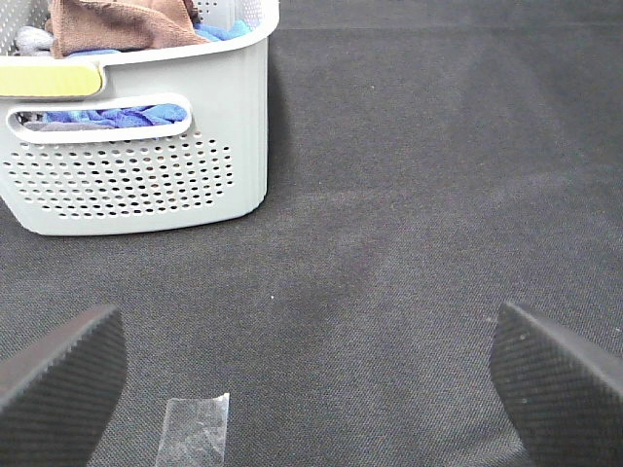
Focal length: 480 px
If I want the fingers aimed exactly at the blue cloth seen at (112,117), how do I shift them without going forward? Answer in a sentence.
Getting the TCP in line with the blue cloth seen at (112,117) takes 16.4cm left and 0.2cm up.
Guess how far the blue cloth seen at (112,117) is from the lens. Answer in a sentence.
The camera is separated from the blue cloth seen at (112,117) by 41.4cm.
